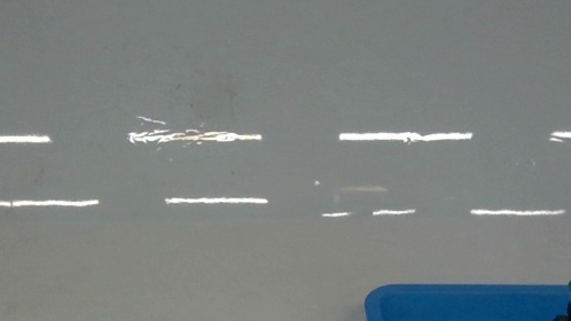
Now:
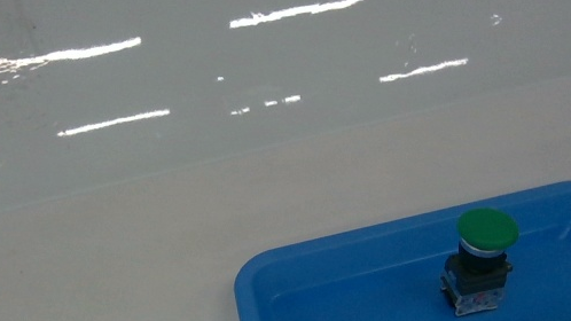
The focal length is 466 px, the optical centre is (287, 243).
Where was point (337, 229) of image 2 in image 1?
[449, 287]
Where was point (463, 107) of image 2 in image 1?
[570, 218]
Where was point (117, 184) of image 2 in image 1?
[260, 222]
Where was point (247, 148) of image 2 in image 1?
[371, 216]
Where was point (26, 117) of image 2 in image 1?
[208, 157]
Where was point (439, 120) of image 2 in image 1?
[547, 224]
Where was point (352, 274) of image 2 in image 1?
[461, 320]
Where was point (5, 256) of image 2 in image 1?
[168, 255]
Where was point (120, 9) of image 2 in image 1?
[301, 91]
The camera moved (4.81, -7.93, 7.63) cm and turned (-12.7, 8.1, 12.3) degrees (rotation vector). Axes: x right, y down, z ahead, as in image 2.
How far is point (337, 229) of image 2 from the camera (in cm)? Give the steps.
In image 1: (449, 287)
Lens distortion: small
Corrected for the turn = (449, 287) rotated by (12.7, -8.1, -12.3) degrees = (374, 156)
Parallax in y = 156 − 229 = -73 px
Pixels from centre = 156 − 243 = -87 px
Depth = (focal length × move down − pixels from centre × move ahead) / parallax = (466 × (-7.93) − (-87) × 7.63) / (-73) = (-3695.38 − (-663.81)) / (-73) = -3031.57 / (-73) = 41.5 cm
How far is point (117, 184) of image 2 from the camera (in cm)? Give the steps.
In image 1: (260, 222)
Lens distortion: small
Corrected for the turn = (260, 222) rotated by (12.7, -8.1, -12.3) degrees = (175, 129)
Parallax in x = 175 − 117 = 58 px
Pixels from centre = 175 − 287 = -112 px
Depth = (focal length × move right − pixels from centre × move ahead) / parallax = (466 × 4.81 − (-112) × 7.63) / 58 = (2241.46 − (-854.56)) / 58 = 3096.02 / 58 = 53.4 cm
